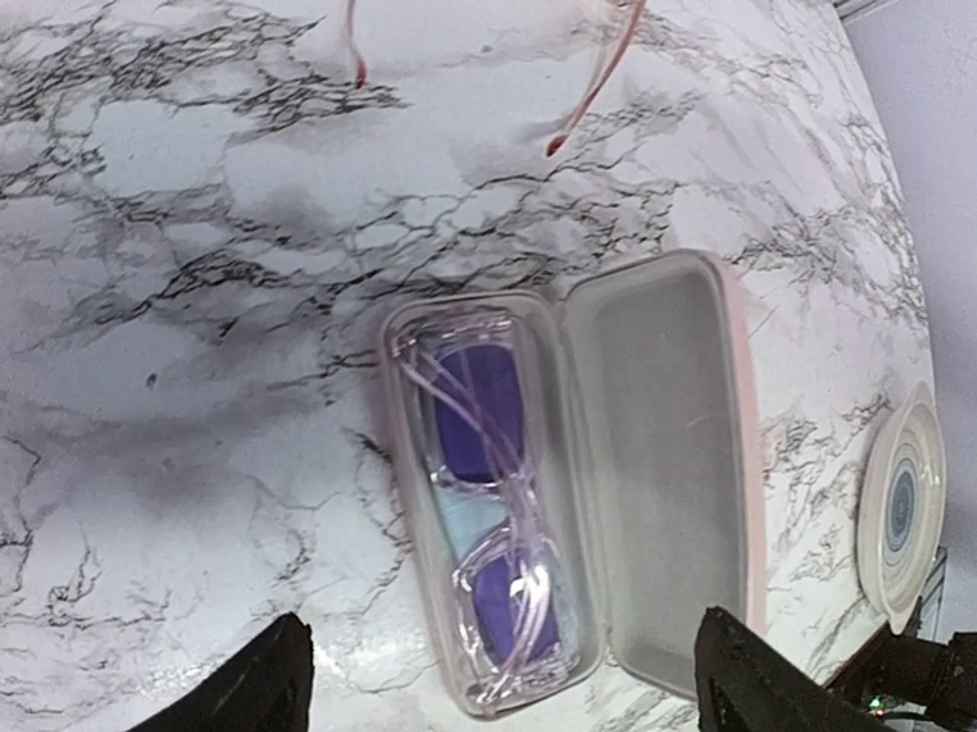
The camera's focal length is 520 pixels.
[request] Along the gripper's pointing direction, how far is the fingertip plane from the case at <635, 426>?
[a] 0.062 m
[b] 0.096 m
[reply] [b] 0.096 m
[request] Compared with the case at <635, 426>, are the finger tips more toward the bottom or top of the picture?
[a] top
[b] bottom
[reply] [b] bottom
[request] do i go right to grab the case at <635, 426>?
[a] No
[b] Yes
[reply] [b] Yes
